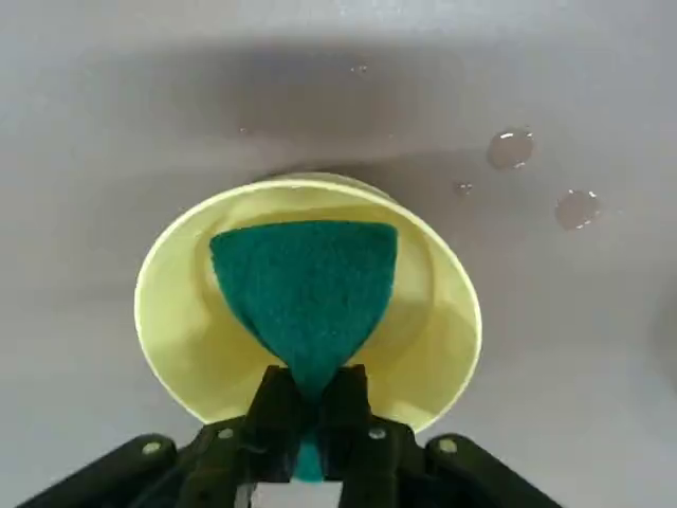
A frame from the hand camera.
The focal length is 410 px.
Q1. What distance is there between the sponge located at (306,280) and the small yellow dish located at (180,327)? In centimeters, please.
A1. My estimate is 6.1 cm.

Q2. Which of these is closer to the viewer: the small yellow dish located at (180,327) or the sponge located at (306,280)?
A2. Pretty sure it's the sponge.

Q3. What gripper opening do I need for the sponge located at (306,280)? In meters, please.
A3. It measures about 0.049 m.

